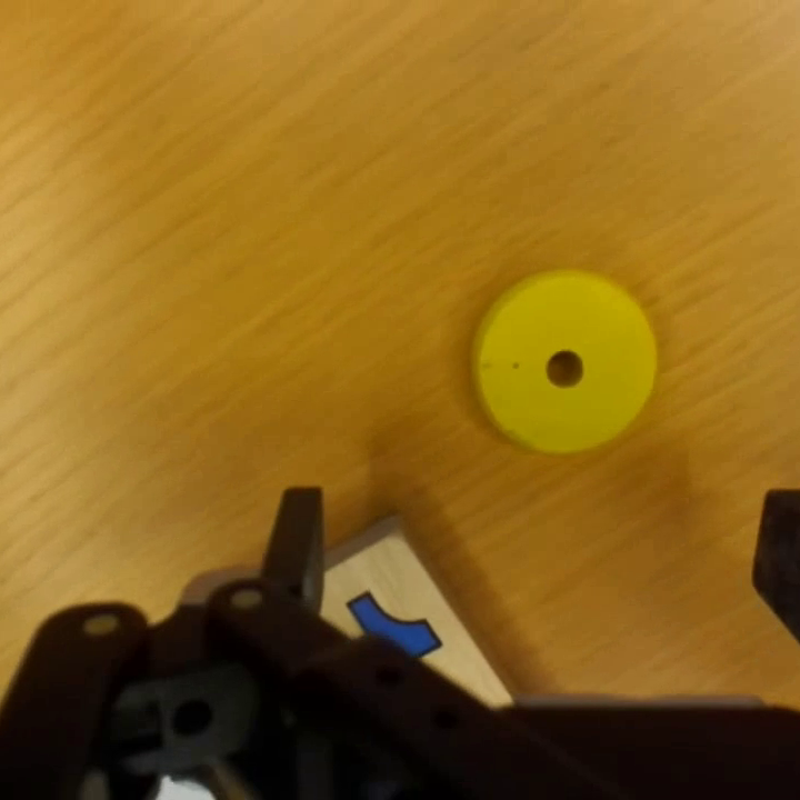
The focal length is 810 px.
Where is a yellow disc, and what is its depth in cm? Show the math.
Position in the image: (567, 351)
Edge pixels: (479, 389), (651, 332)
Apparent span = sqrt((651 - 479)^2 + (389 - 332)^2) = 181 px
True span ≈ 3.6 cm
Depth = focal length * true span / apparent span = 810 * 3.6 / 181 = 16.1 cm
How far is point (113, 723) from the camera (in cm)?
9.3
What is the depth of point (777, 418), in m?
0.176
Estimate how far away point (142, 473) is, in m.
0.184
